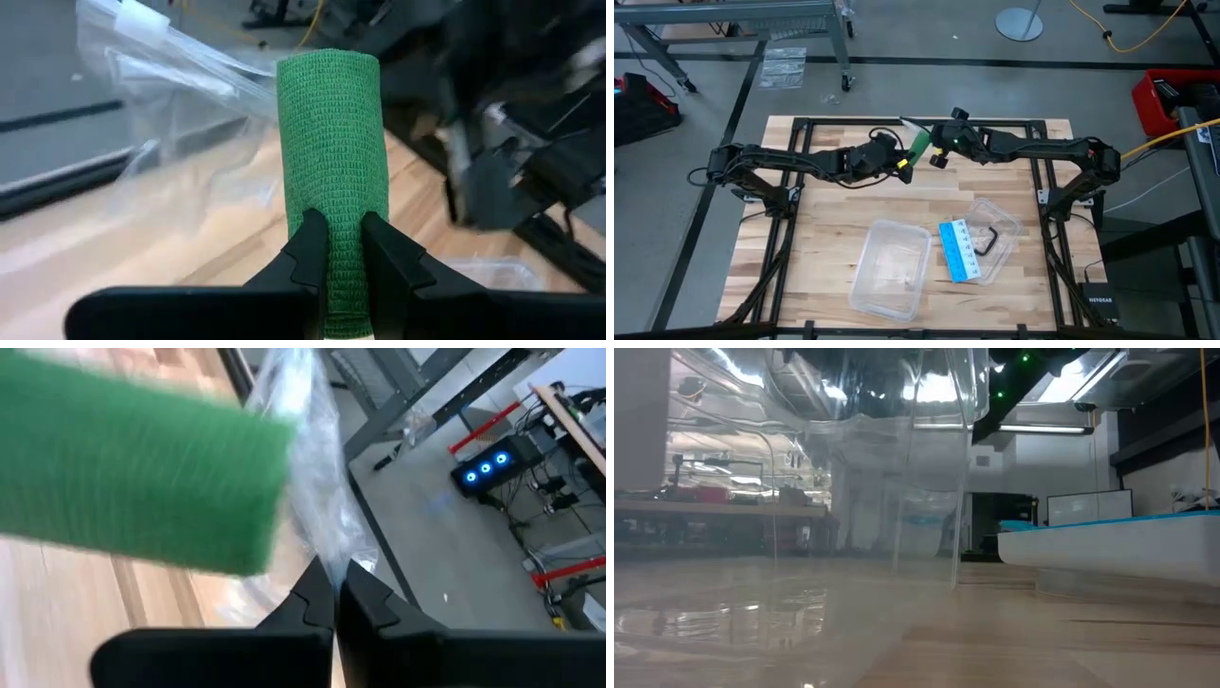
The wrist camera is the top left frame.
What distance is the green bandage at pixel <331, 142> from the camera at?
Maybe 10.8 centimeters.
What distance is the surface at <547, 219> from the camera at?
Maybe 51.2 centimeters.
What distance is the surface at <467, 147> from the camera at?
Maybe 14.2 centimeters.
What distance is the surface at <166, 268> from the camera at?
Maybe 30.1 centimeters.
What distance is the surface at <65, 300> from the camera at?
Maybe 25.8 centimeters.
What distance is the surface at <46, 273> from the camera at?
Maybe 26.6 centimeters.
